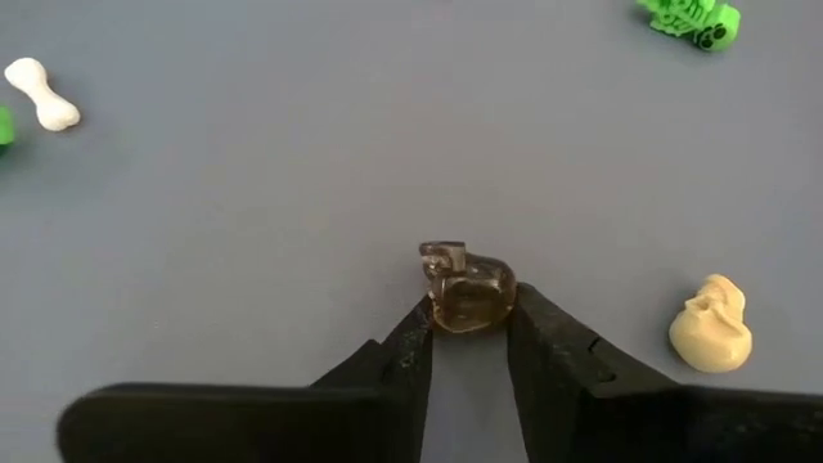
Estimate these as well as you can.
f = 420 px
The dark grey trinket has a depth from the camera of 0.097 meters.
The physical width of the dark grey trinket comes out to 0.021 meters.
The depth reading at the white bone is 0.116 meters.
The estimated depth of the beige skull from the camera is 0.101 meters.
